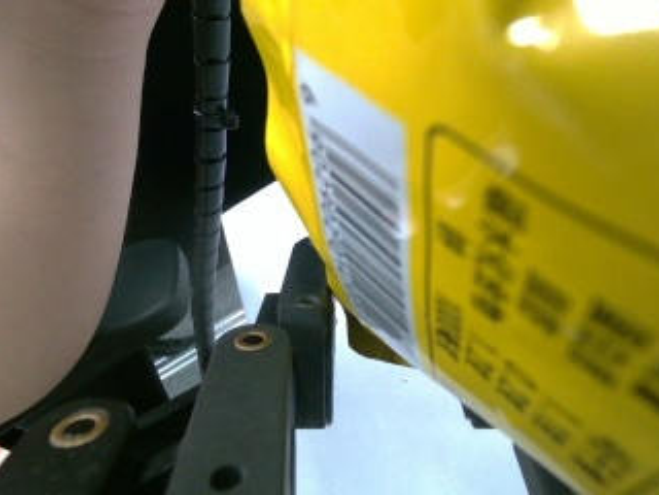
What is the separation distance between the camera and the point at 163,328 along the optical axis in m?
0.26

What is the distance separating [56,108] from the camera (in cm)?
13.7

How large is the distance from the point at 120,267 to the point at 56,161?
157 millimetres

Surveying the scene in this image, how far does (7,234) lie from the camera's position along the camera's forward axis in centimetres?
14.8

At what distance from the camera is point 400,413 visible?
0.701 feet

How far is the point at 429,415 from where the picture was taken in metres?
0.21

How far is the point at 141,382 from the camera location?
1.000 feet

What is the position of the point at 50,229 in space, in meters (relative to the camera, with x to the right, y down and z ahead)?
(-0.095, -0.006, 0.157)

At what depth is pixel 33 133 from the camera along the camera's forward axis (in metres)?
0.14

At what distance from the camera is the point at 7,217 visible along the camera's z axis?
0.479 ft

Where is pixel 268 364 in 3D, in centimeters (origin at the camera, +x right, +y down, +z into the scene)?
(-1.0, 2.0, 7.6)

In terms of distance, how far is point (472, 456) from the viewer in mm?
186

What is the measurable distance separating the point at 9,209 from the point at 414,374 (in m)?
0.18

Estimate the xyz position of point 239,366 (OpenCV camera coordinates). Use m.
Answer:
(-0.015, 0.020, 0.075)
